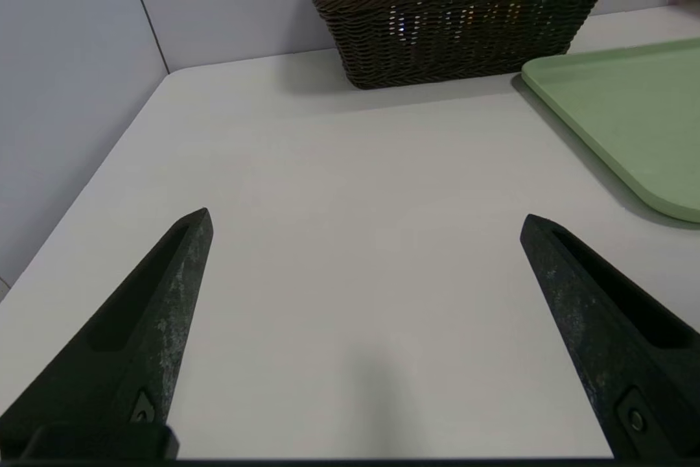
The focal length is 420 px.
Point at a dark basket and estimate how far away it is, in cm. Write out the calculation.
Pixel: (410, 41)
Opposite edges: (336, 44), (569, 44)
Size in the image = 569 - 336 = 233 px
Real size ≈ 24.2 cm
Distance from the camera = focal length · real size / size in the image = 420 · 24.2 / 233 = 43.6 cm
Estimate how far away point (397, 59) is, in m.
0.43
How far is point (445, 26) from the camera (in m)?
0.40
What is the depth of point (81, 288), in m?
0.28
